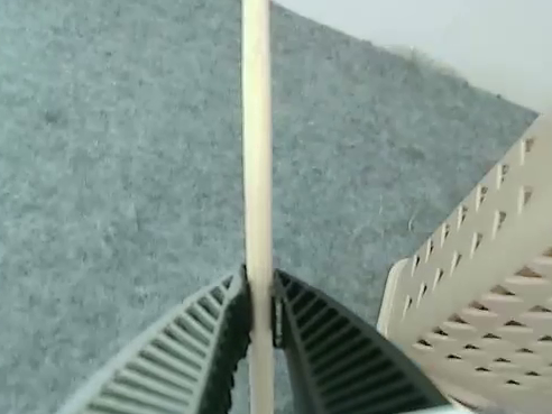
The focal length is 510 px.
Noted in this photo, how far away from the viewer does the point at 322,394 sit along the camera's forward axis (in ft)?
0.29

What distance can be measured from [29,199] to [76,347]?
88 mm

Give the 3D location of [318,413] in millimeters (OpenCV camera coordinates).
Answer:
(7, 34, 83)

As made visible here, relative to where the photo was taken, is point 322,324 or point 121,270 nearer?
point 322,324

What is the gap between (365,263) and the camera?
0.924ft

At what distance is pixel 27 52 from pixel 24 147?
0.08 meters

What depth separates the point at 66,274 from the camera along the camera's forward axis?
0.826 feet

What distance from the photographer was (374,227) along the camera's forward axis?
305 mm

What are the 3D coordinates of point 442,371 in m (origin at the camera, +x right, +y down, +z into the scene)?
(0.082, 0.081, 0.246)

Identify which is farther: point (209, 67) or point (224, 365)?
point (209, 67)

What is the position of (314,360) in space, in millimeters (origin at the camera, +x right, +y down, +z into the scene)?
(7, 29, 95)

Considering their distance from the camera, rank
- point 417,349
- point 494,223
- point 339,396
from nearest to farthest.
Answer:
point 339,396 < point 494,223 < point 417,349

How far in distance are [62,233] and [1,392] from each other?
0.258 feet

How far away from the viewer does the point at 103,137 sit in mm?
305

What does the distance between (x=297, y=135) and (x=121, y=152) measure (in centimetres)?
11.1

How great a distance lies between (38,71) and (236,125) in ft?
0.42

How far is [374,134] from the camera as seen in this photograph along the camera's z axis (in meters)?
0.35

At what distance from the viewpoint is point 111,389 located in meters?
0.09

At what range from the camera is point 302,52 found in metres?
0.39

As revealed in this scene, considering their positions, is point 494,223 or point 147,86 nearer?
point 494,223

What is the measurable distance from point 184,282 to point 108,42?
19.1cm

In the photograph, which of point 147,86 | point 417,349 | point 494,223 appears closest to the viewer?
point 494,223

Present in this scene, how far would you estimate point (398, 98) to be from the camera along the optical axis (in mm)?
382
